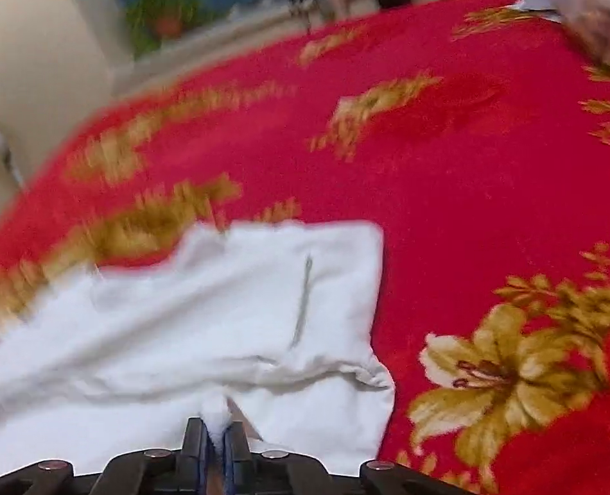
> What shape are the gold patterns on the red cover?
They are shaped like flowers and leaves.
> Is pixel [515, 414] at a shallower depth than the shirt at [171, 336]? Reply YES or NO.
YES
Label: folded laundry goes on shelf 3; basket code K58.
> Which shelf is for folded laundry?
Folded laundry goes on shelf 3.
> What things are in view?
White cloth, red floral blanket, potted plant, black gripper
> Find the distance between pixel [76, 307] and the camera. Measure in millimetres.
480 millimetres
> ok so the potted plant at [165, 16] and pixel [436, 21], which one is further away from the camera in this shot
The potted plant at [165, 16]
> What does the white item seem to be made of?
It seems to be made of soft fabric.
